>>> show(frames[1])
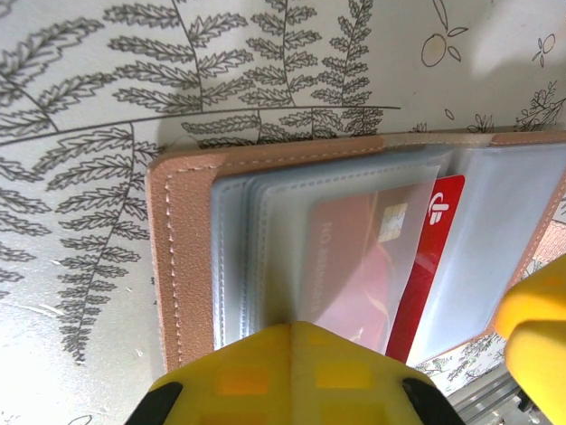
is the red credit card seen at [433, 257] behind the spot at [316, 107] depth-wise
yes
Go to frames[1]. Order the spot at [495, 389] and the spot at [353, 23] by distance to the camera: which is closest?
the spot at [353, 23]
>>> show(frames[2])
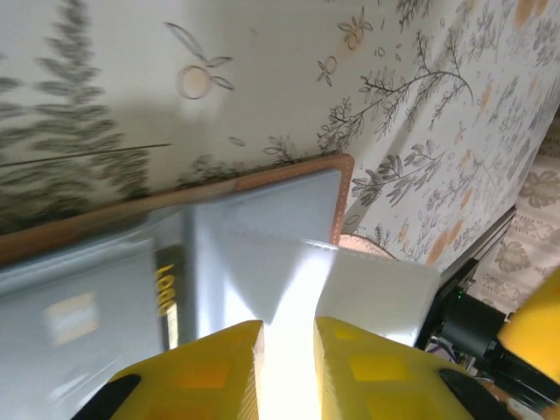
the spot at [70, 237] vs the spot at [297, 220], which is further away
the spot at [297, 220]
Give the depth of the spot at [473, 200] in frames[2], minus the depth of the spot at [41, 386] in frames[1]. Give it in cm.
26.7 centimeters
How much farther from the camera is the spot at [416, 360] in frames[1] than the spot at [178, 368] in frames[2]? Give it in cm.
8.4 centimeters
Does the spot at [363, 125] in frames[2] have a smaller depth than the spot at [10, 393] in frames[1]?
no
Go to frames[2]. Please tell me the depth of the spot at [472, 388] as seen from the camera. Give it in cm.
5.7 centimeters
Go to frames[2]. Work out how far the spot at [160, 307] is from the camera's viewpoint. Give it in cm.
8.7 centimeters
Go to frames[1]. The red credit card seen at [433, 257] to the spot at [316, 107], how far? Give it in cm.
6.9 centimeters
